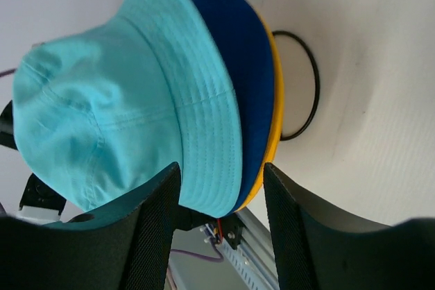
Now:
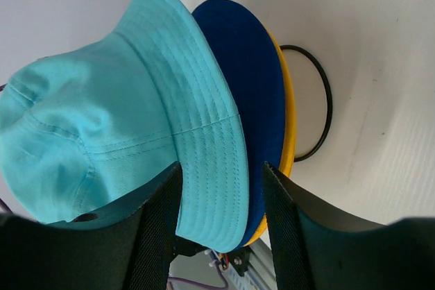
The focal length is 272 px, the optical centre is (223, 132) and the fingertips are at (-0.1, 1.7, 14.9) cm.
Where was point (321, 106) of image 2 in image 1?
[310, 88]
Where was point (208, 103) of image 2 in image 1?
[206, 80]
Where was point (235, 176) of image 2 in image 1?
[230, 144]
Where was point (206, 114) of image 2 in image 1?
[205, 89]
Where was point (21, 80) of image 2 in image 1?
[36, 59]
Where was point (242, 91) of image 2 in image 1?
[237, 69]
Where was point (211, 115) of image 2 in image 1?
[209, 90]
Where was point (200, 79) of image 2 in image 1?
[199, 58]
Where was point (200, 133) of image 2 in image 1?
[199, 106]
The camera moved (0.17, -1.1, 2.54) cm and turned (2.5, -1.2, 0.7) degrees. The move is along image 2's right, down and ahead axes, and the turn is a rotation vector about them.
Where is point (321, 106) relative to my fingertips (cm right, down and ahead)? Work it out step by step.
Match in image 1: (310, 88)
Lens distortion: small
With the camera's turn undone = (310, 88) rotated by (-2.5, 1.2, -0.7) degrees = (315, 99)
Parallax in y = 99 − 106 = -7 px, too small to triangulate
Estimated depth ≈ 29.1 cm
Right of the camera = (x − centre x) × depth ÷ focal length = (321 − 223) × 29.1 ÷ 272 = 10.5 cm
Down from the camera = (y − centre y) × depth ÷ focal length = (106 − 132) × 29.1 ÷ 272 = -2.8 cm
Offset = (right, down, depth) − fingertips = (10.5, -2.8, 29.1) − (-0.1, 1.7, 14.9) = (10.6, -4.5, 14.2) cm
Is that point where the fingertips would close? no
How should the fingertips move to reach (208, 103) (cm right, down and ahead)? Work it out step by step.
Match in image 1: (206, 80)
Lens distortion: small
With the camera's turn undone = (206, 80) rotated by (-2.5, 1.2, -0.7) degrees = (211, 92)
Parallax in y = 92 − 103 = -11 px
Pixels from centre = 92 − 132 = -40 px
Depth = (focal length × move down − pixels from centre × move ahead) ÷ parallax = (272 × (-1.1) − (-40) × 2.54) ÷ (-11) = (-299.2 − (-101.6)) ÷ (-11) = -197.6 ÷ (-11) = 18.0 cm
Right of the camera = (x − centre x) × depth ÷ focal length = (208 − 223) × 18.0 ÷ 272 = -1.0 cm
Down from the camera = (y − centre y) × depth ÷ focal length = (103 − 132) × 18.0 ÷ 272 = -1.9 cm
Offset = (right, down, depth) − fingertips = (-1.0, -1.9, 18.0) − (-0.1, 1.7, 14.9) = (-0.9, -3.6, 3.1) cm
Is that point where the fingertips would close? no
